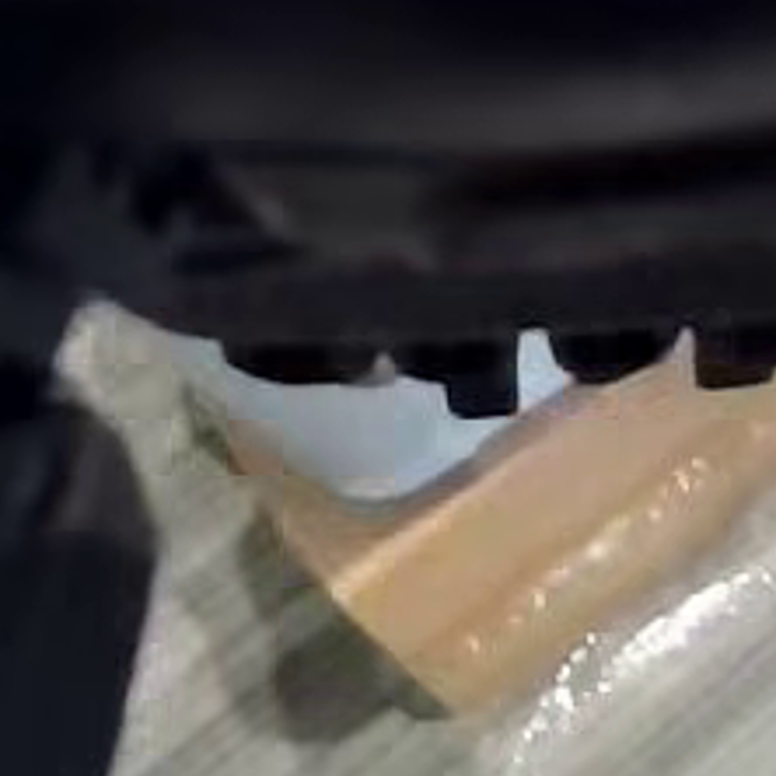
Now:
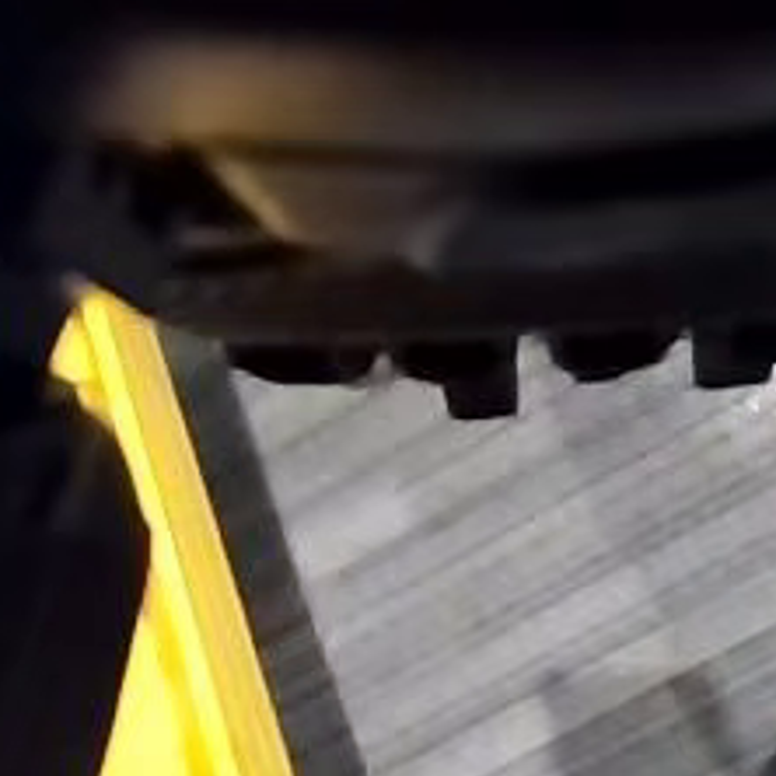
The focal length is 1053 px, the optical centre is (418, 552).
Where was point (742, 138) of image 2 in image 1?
on the gripper
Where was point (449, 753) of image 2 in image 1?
out of view
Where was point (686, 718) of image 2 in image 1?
out of view
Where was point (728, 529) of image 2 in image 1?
out of view
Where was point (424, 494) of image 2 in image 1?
out of view
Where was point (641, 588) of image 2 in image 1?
out of view
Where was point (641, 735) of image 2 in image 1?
out of view
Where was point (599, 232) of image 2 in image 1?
on the gripper
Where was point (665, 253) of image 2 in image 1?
on the gripper
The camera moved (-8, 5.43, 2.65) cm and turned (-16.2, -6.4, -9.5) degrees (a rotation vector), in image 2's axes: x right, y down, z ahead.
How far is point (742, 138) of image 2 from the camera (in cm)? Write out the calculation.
Match in image 1: it moves with the camera, so can't triangulate
Depth by eye ≈ 5.5 cm
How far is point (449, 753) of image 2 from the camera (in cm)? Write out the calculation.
Match in image 1: out of view, so can't triangulate
Depth by eye ≈ 66.6 cm
